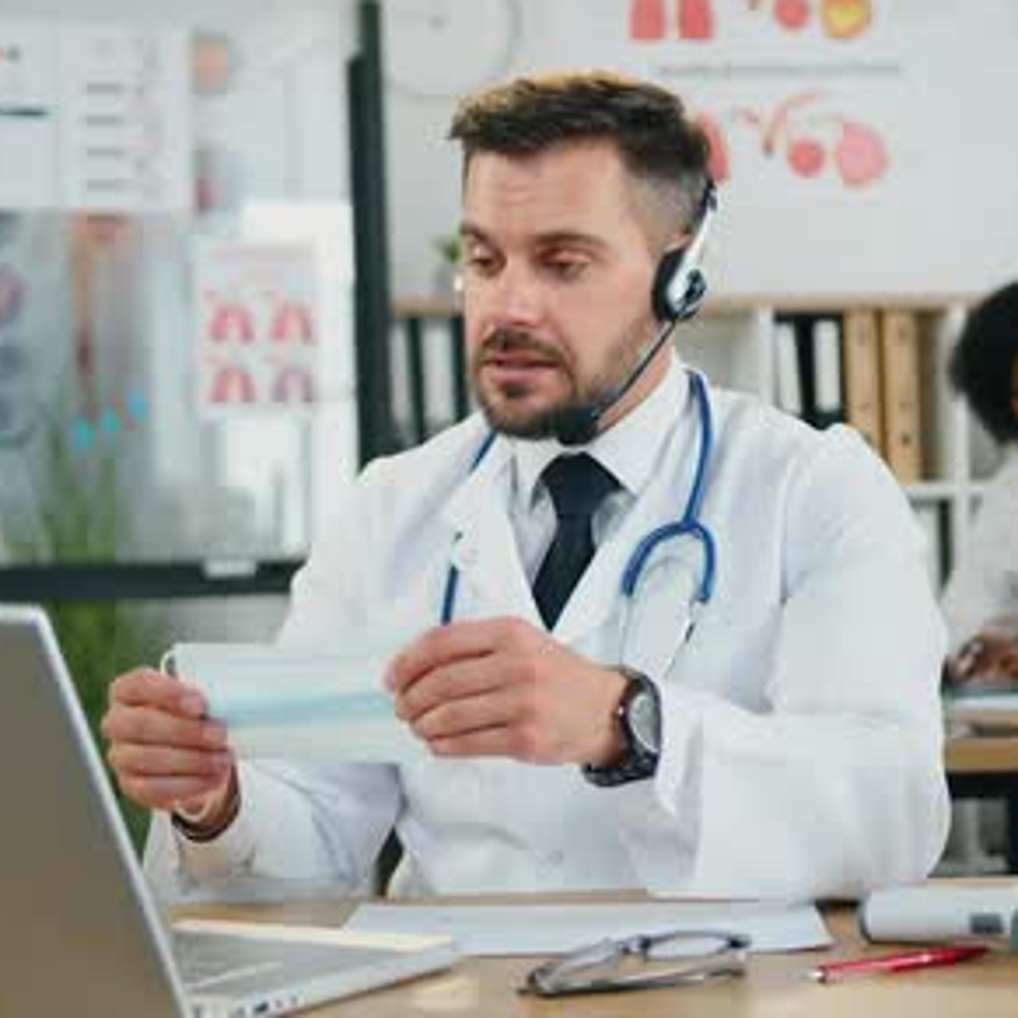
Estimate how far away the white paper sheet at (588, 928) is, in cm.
159.4
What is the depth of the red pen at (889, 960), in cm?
142.5
